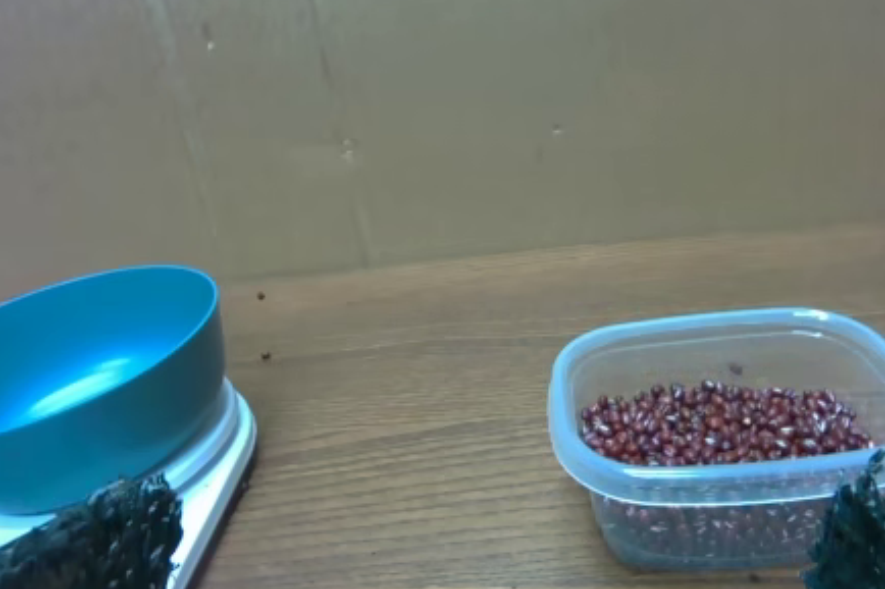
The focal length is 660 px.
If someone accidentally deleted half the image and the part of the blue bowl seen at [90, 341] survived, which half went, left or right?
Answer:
right
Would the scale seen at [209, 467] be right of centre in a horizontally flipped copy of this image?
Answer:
yes
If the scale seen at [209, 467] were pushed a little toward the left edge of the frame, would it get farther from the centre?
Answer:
yes
